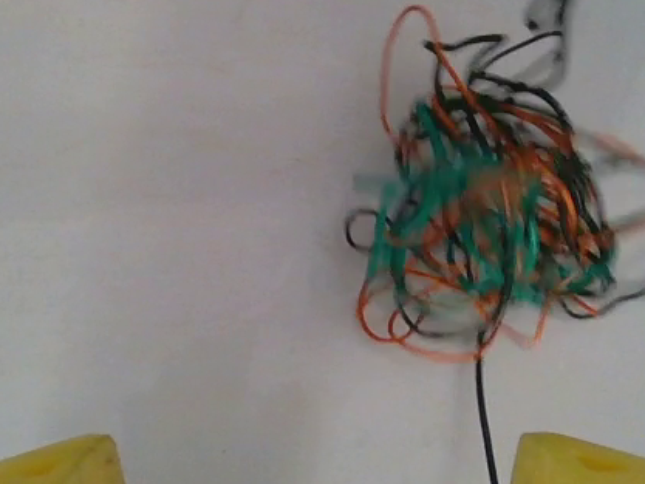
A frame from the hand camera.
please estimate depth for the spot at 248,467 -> It's about 8.3 inches away.
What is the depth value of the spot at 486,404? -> The spot at 486,404 sits about 9.1 inches away.
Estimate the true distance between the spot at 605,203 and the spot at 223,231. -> roughly 6.3 inches
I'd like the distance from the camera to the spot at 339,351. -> The depth is 8.9 inches.
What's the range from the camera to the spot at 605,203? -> Depth: 10.2 inches.
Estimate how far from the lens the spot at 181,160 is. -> Depth: 9.0 inches.
